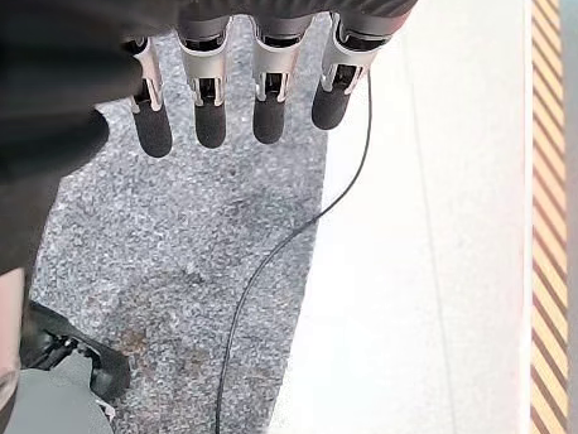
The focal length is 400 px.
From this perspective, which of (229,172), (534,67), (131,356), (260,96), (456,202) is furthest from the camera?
(534,67)

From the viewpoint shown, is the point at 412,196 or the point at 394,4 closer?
the point at 394,4

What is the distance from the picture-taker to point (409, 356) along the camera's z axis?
0.656m

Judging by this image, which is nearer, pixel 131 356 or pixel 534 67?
pixel 131 356

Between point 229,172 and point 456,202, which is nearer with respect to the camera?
point 229,172

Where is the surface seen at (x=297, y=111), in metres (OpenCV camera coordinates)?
(0.013, -0.175, 0.682)

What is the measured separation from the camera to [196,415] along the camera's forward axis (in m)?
0.501

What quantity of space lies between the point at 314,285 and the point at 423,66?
1.674 ft

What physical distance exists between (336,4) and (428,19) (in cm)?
90.7

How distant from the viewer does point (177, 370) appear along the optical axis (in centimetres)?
50.4

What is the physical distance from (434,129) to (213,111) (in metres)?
0.704

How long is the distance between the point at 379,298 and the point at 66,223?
1.571 feet

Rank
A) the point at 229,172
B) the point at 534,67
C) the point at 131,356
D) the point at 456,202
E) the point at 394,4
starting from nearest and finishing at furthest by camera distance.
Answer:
1. the point at 394,4
2. the point at 131,356
3. the point at 229,172
4. the point at 456,202
5. the point at 534,67

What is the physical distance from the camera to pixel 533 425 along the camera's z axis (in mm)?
716

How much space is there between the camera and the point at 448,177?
78.9 cm

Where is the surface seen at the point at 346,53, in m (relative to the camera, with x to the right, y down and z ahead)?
(0.019, -0.055, 0.142)

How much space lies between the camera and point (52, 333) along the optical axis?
41.6 centimetres

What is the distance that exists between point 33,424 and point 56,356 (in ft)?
0.735

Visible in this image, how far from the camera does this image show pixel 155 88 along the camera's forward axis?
151mm

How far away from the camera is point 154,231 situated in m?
0.534

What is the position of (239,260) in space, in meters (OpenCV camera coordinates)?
(-0.072, 0.064, 0.575)

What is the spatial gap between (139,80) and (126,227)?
1.618 ft

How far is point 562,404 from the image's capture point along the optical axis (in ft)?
2.461
